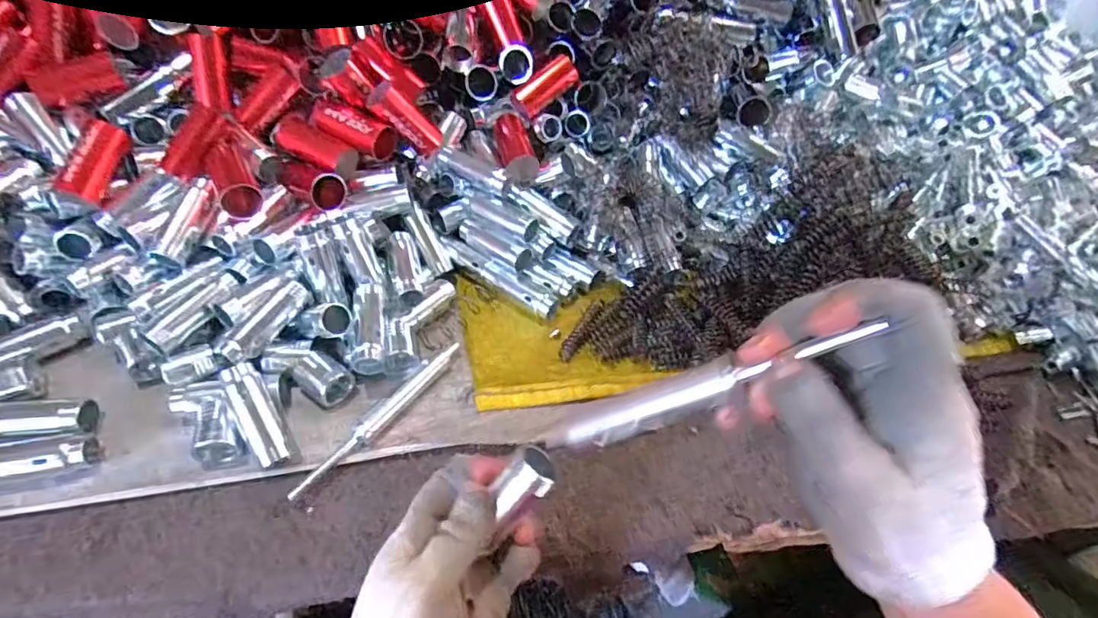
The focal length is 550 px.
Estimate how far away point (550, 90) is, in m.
0.494
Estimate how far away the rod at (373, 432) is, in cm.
39.0
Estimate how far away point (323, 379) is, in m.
0.391
